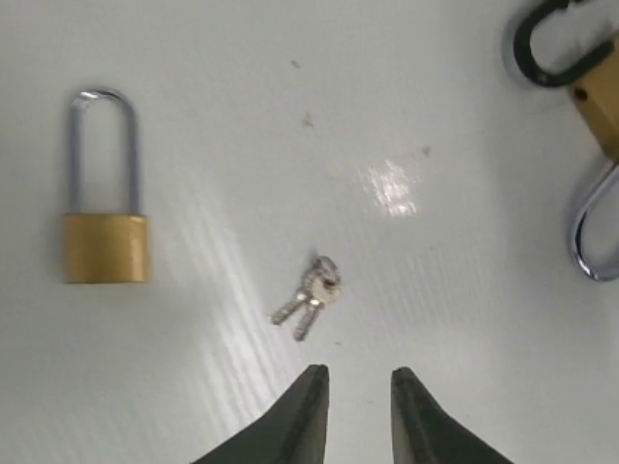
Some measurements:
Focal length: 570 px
<question>Along the approach vector, what's the offset from the TCP to the padlock seen at (106,245)? Answer in millimetres.</question>
<answer>71</answer>
<question>Sideways adjustment for the padlock seen at (106,245)? Answer in millimetres. Count right as positive.</question>
<answer>-94</answer>
